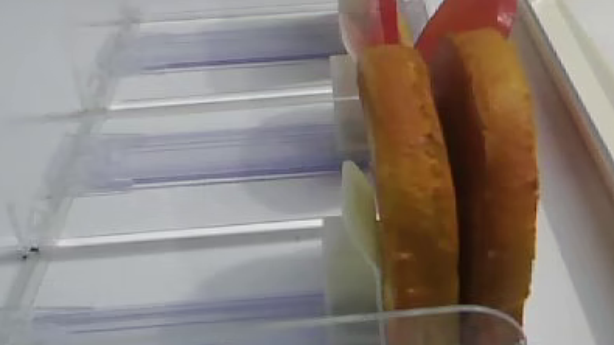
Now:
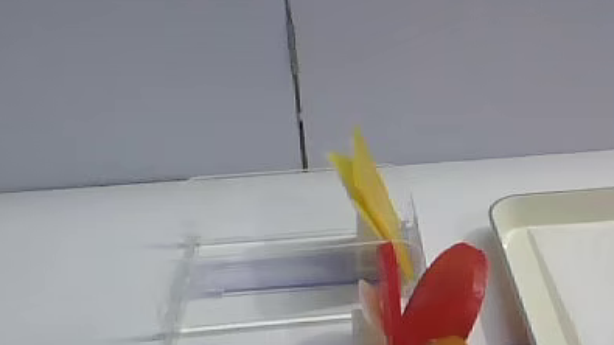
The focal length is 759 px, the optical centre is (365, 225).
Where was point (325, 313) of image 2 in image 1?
[297, 87]
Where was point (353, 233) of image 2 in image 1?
[334, 7]
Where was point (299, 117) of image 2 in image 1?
out of view
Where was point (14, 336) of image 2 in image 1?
out of view
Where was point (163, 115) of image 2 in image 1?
out of view
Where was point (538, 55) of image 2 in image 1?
out of view
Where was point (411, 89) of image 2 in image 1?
out of view
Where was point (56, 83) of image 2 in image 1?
out of view
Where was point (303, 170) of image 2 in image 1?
out of view
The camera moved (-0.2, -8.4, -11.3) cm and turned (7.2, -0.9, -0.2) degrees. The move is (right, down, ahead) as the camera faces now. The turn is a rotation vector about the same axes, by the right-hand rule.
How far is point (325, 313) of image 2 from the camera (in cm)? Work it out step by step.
Same point in image 1: (297, 87)
Lens distortion: small
Corrected for the turn = (297, 87) rotated by (-7.2, 0.9, 0.2) degrees = (310, 184)
Parallax in y = 184 - 313 = -129 px
Pixels from centre = 184 - 225 = -41 px
Depth = (focal length * move down - pixels from centre * move ahead) / parallax = (759 * (-8.4) - (-41) * (-11.3)) / (-129) = (-6375.6 - 463.3) / (-129) = -6838.9 / (-129) = 53.0 cm
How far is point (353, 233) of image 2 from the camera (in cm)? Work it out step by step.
Same point in image 1: (334, 7)
Lens distortion: small
Corrected for the turn = (334, 7) rotated by (-7.2, 0.9, 0.2) degrees = (347, 107)
Parallax in y = 107 - 233 = -126 px
Pixels from centre = 107 - 225 = -118 px
Depth = (focal length * move down - pixels from centre * move ahead) / parallax = (759 * (-8.4) - (-118) * (-11.3)) / (-126) = (-6375.6 - 1333.4) / (-126) = -7709 / (-126) = 61.2 cm
